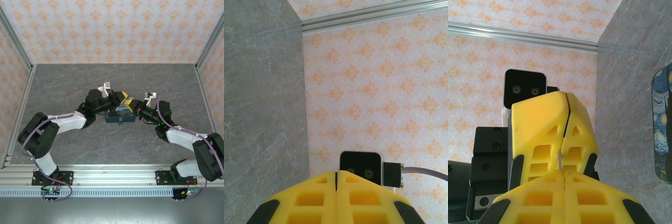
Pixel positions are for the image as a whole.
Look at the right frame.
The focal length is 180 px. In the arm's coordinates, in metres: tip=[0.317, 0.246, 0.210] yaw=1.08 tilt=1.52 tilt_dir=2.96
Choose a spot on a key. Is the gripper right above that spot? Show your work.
Key: at (560, 162)
Going straight down, the gripper lands at: (566, 179)
Error right in the picture: about -0.002 m
Error up in the picture: about 0.010 m
Picture right, in the arm's axes = (cos(yaw), sin(yaw)) = (cos(1.08), sin(1.08)) = (0.471, 0.882)
Picture up, in the arm's axes = (-sin(yaw), cos(yaw)) = (-0.882, 0.471)
Move = error right * picture right + error up * picture up = -0.002 * (0.471, 0.882) + 0.010 * (-0.882, 0.471) = (-0.010, 0.003) m
New position = tip + move = (0.317, 0.246) + (-0.010, 0.003) = (0.307, 0.249) m
Length of the move = sqrt((-0.010)^2 + 0.003^2) = 0.010 m
Lined up (within 0.02 m)? 0.010 < 0.02, so yes
